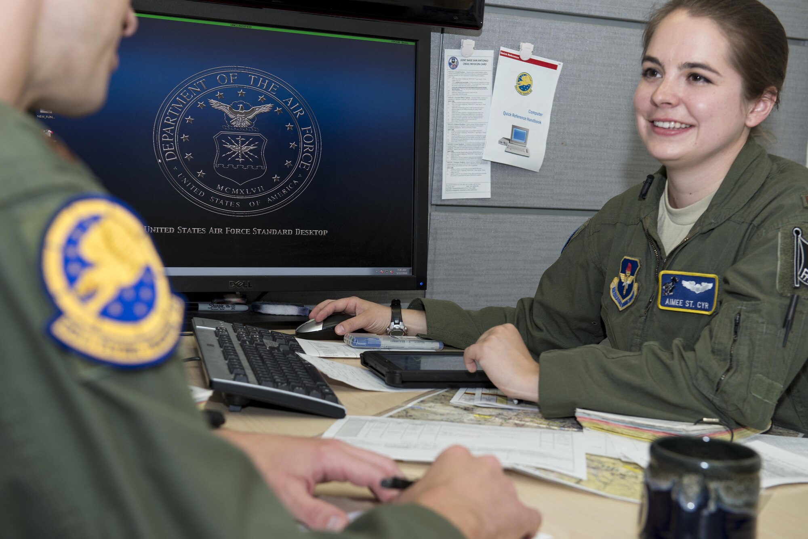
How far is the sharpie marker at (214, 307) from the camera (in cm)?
134.9
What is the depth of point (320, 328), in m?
1.29
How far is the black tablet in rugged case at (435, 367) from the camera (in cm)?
96.1
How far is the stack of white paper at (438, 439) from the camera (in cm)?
70.1
